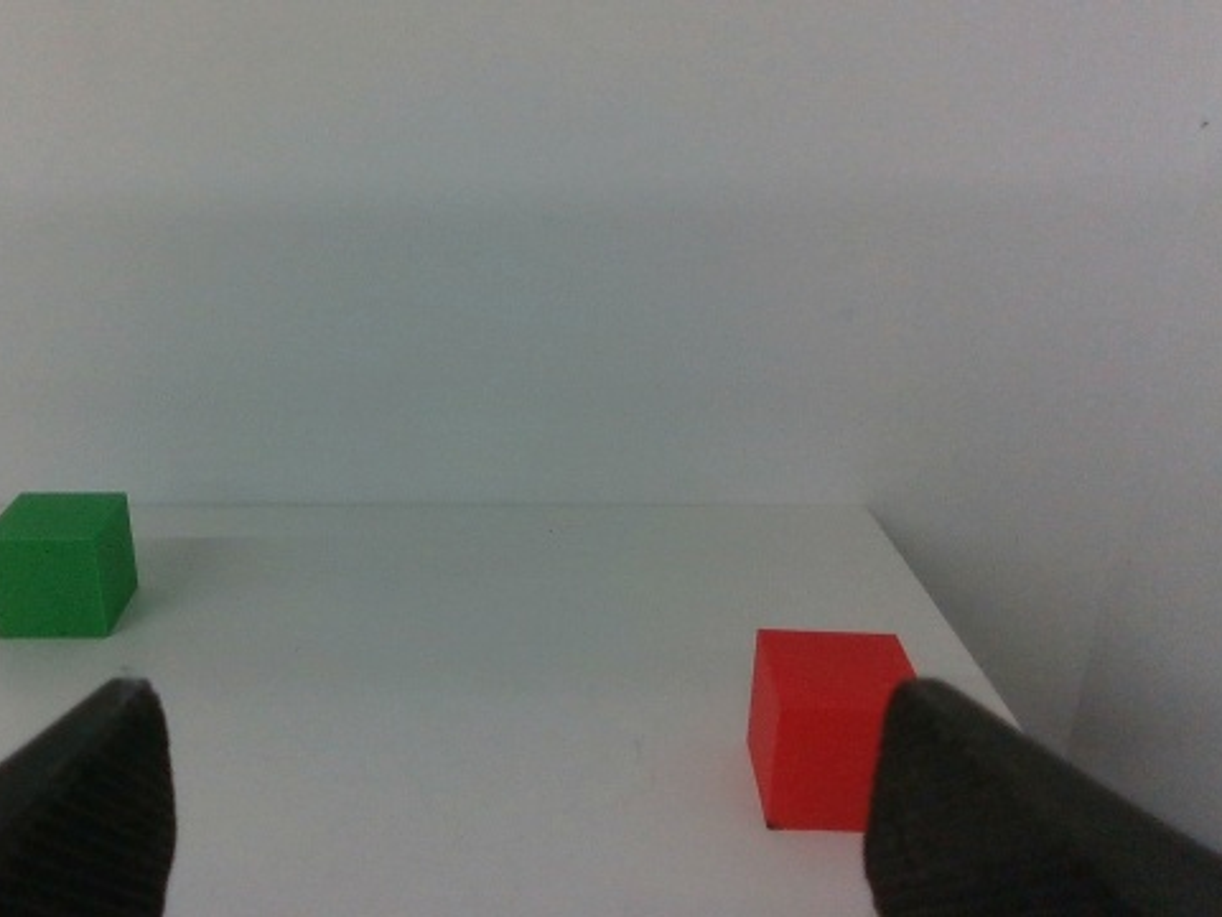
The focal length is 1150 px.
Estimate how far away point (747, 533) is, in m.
0.617
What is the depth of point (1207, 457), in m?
0.593
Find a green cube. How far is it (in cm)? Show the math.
Position in the image: (57, 561)
Endpoints: (58, 492), (58, 638)
Size in pixels = 638 − 492 = 146 px
Actual size ≈ 6.8 cm
Distance = focal length × actual size ÷ size in pixels = 1150 × 6.8 ÷ 146 = 53.6 cm
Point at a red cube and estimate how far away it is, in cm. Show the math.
Position in the image: (826, 729)
Endpoints: (821, 829), (835, 634)
Size in pixels = √((835 − 821)² + (829 − 634)²) = 196 px
Actual size ≈ 6.8 cm
Distance = focal length × actual size ÷ size in pixels = 1150 × 6.8 ÷ 196 = 39.9 cm
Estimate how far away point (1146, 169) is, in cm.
59.1
